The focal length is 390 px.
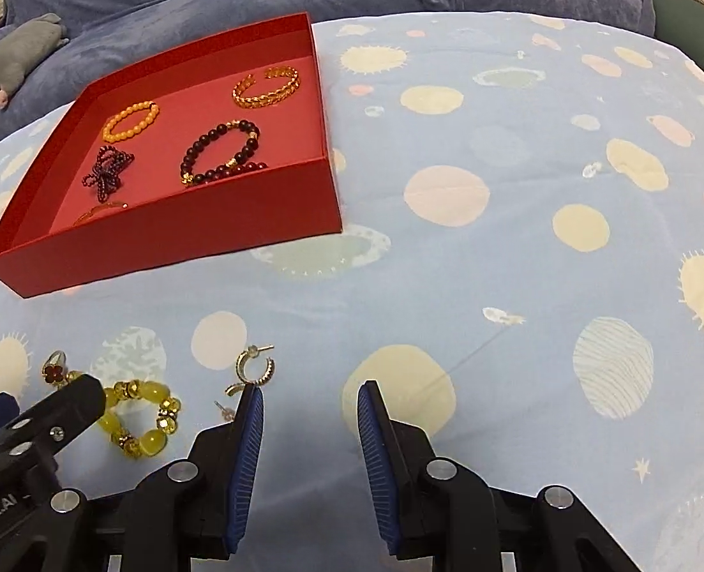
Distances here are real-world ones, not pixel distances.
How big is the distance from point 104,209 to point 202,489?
26.0 centimetres

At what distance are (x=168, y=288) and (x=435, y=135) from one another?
19.1 centimetres

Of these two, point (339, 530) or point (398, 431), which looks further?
point (339, 530)

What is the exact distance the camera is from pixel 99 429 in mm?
160

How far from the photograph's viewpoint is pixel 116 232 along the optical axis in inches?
7.15

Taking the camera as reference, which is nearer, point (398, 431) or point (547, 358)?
point (398, 431)

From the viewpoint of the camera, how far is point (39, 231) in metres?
0.240

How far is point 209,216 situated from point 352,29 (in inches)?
12.56

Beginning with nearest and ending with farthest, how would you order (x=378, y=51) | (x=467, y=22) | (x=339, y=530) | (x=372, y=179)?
(x=339, y=530)
(x=372, y=179)
(x=378, y=51)
(x=467, y=22)

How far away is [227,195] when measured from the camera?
6.86 inches

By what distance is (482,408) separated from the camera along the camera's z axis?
0.488 feet

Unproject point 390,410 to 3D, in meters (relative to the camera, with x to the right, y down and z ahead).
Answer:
(0.016, 0.050, 0.154)

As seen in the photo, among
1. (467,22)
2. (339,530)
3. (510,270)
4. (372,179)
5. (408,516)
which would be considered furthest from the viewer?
(467,22)

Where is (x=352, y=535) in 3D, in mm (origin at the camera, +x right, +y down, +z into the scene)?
(2, 93, 127)

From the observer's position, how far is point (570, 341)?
15.8cm

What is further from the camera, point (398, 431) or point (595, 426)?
point (595, 426)

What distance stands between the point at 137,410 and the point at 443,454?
141mm

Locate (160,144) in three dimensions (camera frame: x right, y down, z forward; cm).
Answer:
(-15.7, -12.0, 28.8)

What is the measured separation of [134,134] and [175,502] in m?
0.347

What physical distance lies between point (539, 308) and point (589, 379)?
0.041 m

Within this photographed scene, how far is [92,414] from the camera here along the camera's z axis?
0.404 feet

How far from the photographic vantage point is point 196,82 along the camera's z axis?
33.8cm

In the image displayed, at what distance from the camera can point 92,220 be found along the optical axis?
17.0 cm
